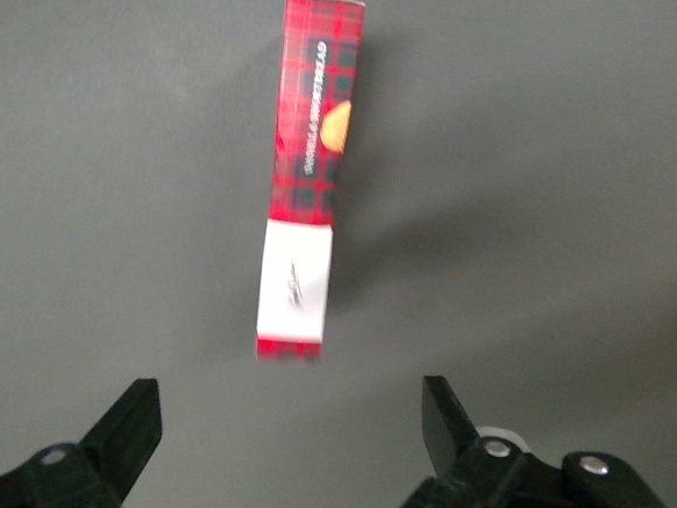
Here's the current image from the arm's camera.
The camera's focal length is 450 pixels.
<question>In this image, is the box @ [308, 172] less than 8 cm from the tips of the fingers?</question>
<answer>No</answer>
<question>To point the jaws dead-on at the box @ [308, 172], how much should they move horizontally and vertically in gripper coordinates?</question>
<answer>0.6 cm to the right, 7.2 cm up</answer>
